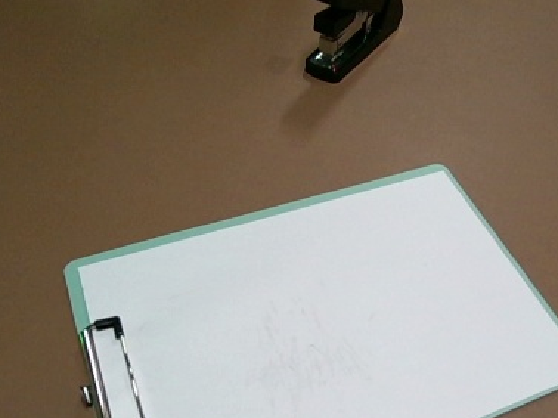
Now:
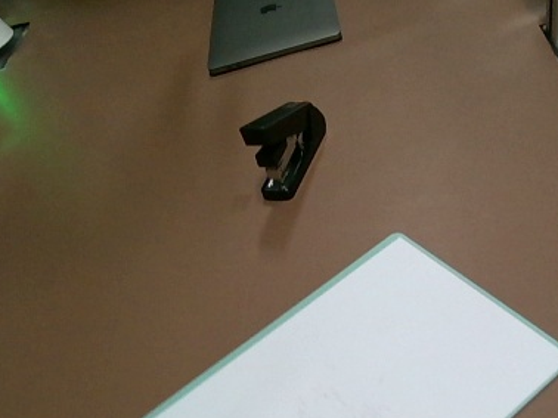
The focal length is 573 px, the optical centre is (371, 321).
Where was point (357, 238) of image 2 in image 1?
[395, 154]
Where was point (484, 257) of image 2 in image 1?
[528, 228]
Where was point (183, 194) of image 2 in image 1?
[215, 30]
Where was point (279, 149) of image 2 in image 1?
[345, 20]
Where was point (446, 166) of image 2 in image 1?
[517, 115]
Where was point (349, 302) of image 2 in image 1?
[363, 218]
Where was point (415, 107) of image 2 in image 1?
[504, 41]
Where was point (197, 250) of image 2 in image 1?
[209, 96]
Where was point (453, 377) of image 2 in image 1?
[454, 345]
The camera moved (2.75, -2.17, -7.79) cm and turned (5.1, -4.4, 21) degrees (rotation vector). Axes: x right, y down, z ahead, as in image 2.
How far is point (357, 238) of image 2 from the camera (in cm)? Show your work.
Same point in image 1: (395, 154)
Lens distortion: small
Corrected for the turn = (395, 154) rotated by (-5.1, 4.4, -21) degrees = (386, 201)
Shift in y = 201 - 238 = -37 px
Pixels from centre = 201 - 321 = -120 px
Depth = (focal length * move down - pixels from centre * move ahead) / shift = (573 * (-2.17) - (-120) * (-7.79)) / (-37) = (-1243.41 - 934.8) / (-37) = -2178.21 / (-37) = 58.9 cm
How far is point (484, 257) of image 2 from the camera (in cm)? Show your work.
Same point in image 1: (528, 228)
Lens distortion: small
Corrected for the turn = (528, 228) rotated by (-5.1, 4.4, -21) degrees = (537, 219)
Shift in x = 537 - 484 = 53 px
Pixels from centre = 537 - 371 = 166 px
Depth = (focal length * move right - pixels from centre * move ahead) / shift = (573 * 2.75 - 166 * (-7.79)) / 53 = (1575.75 - (-1293.14)) / 53 = 2868.89 / 53 = 54.1 cm
